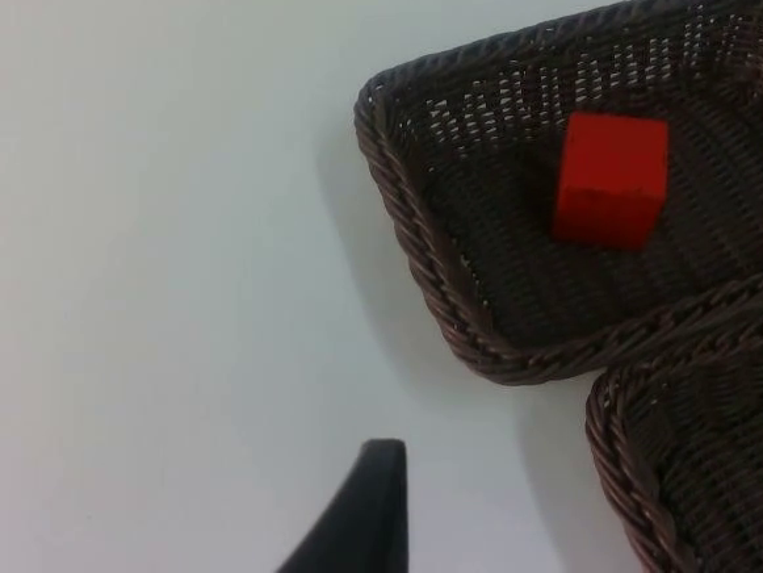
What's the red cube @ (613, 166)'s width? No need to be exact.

about 0.05 metres

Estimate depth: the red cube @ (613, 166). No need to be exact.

about 0.40 metres

